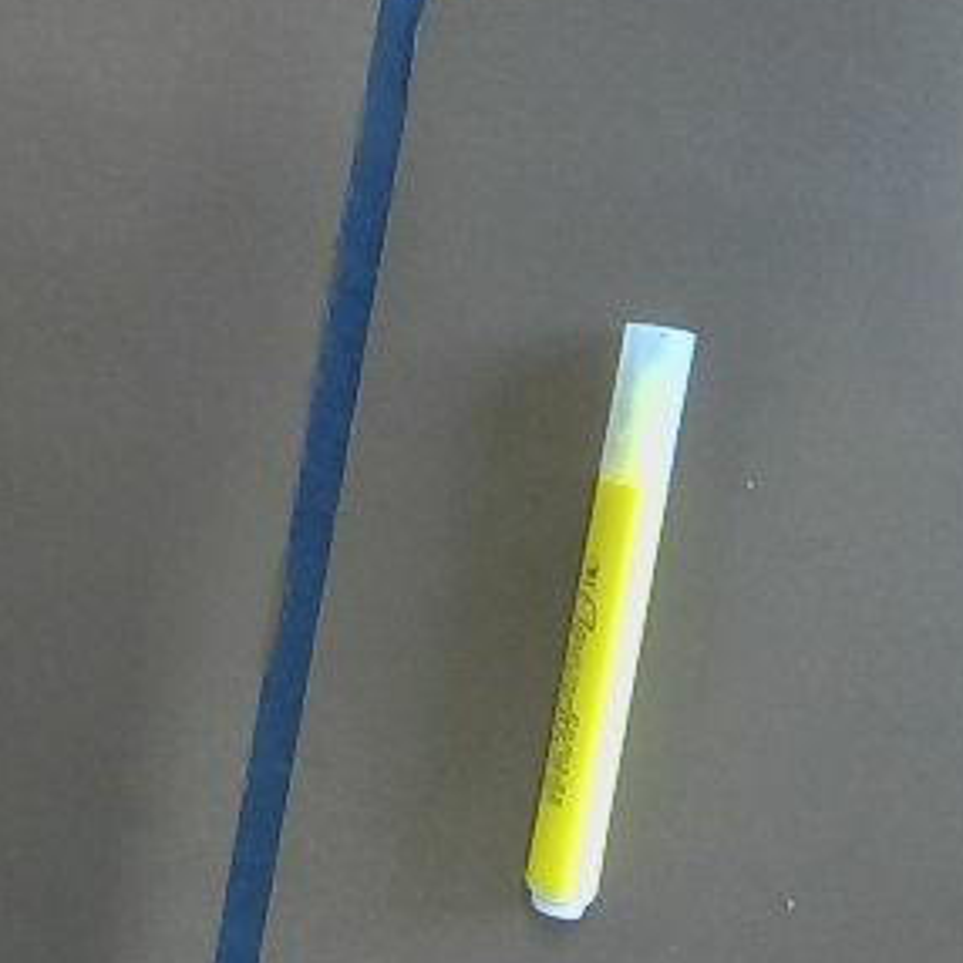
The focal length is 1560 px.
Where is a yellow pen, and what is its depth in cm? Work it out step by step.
Location: (658, 355)
Edges: (555, 917), (661, 327)
Span in the image = √((661 - 555)² + (917 - 327)²) = 599 px
True span ≈ 13.3 cm
Distance from the camera = focal length × true span / span in the image = 1560 × 13.3 / 599 = 34.6 cm
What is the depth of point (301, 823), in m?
0.358
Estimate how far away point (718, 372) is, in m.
0.353
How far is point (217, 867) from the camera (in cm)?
35.8
